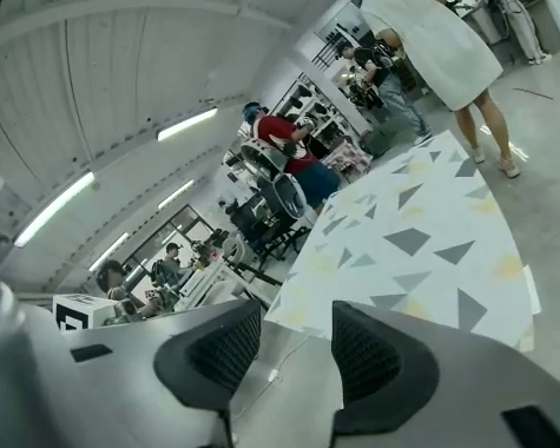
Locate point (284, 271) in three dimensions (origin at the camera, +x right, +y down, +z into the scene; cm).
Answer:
(5.9, 63.5, 234.0)

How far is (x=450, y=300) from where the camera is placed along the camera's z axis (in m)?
0.190

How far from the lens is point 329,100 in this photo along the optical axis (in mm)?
2933

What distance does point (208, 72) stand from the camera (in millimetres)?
2197

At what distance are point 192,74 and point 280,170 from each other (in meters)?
2.217

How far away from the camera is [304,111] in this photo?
9.299ft

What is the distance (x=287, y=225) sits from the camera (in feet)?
7.896

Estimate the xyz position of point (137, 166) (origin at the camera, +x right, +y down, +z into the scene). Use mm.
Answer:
(-2693, -1029, 2806)

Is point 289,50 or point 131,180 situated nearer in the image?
point 289,50

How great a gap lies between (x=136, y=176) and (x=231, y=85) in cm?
260.6

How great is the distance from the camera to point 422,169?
45.3 cm

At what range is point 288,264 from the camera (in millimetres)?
2412

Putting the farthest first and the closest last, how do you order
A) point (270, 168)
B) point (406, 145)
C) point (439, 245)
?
point (406, 145) > point (270, 168) > point (439, 245)

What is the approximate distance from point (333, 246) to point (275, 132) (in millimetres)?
1222

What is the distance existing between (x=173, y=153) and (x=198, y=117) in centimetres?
145.3

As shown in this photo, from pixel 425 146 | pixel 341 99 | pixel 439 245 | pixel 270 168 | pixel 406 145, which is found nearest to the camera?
pixel 439 245

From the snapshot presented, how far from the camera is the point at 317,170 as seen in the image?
1555mm

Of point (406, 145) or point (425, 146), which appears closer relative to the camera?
point (425, 146)

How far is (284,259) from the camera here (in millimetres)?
2592

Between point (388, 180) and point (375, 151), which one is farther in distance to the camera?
point (375, 151)

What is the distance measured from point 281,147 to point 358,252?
4.119 ft

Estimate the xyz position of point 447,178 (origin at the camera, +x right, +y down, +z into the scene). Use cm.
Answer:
(42.9, -11.3, 34.1)

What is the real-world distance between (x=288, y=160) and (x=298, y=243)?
1.399 metres
